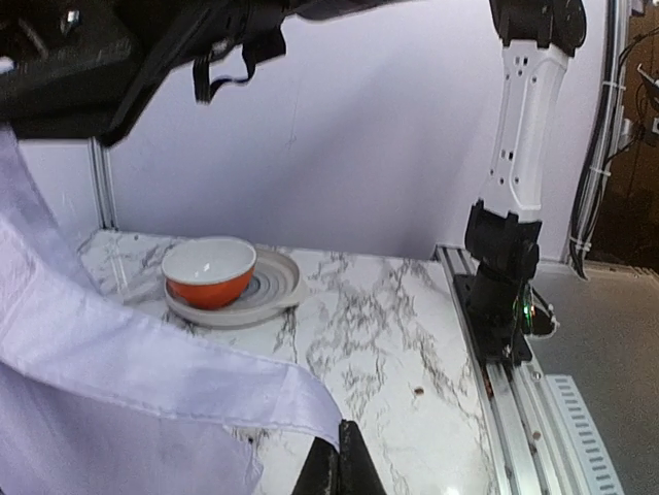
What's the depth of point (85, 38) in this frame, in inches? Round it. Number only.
3
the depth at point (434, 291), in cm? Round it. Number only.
48
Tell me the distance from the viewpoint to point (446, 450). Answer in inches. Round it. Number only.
10
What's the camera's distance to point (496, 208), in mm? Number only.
350
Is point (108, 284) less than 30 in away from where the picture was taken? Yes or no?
yes
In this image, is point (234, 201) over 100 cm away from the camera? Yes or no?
no
